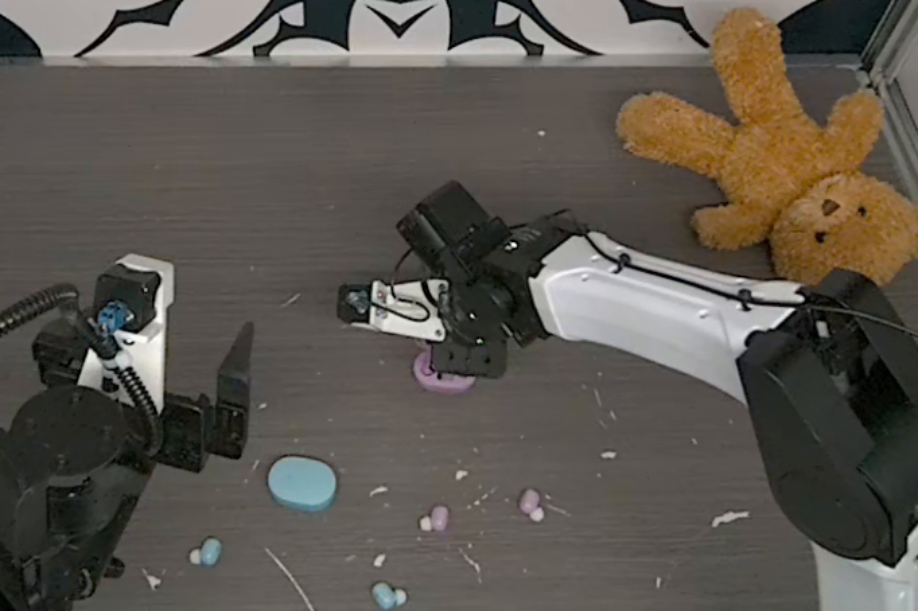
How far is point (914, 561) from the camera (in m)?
0.563
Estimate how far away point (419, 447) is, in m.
0.933
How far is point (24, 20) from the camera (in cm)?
124.2
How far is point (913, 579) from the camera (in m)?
0.570
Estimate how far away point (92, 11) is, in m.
1.230
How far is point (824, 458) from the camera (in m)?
0.513
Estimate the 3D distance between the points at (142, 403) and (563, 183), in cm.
67.6
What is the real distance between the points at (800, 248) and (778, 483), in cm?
50.2
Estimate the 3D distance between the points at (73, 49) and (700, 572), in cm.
91.0
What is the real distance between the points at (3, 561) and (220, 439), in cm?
16.2
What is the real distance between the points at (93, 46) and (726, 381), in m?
0.920
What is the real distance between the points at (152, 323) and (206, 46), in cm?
72.5
